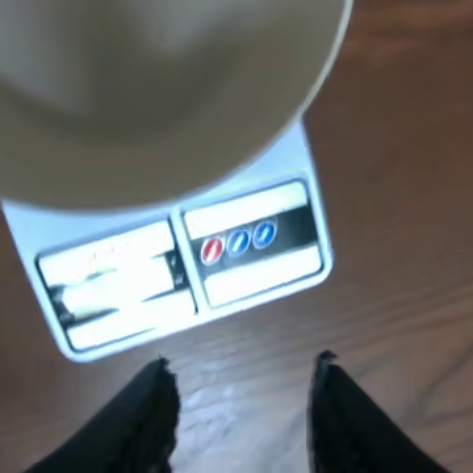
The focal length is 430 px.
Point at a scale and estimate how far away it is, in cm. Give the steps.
Position in the image: (145, 271)
Edge pixels: (31, 285), (322, 208)
Size in the image = √((322 − 31)² + (285 − 208)²) = 301 px
Real size ≈ 15.2 cm
Depth = focal length × real size ÷ size in the image = 430 × 15.2 ÷ 301 = 21.7 cm
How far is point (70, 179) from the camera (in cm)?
14.4
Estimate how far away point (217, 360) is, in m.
0.247
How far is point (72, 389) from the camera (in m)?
0.234
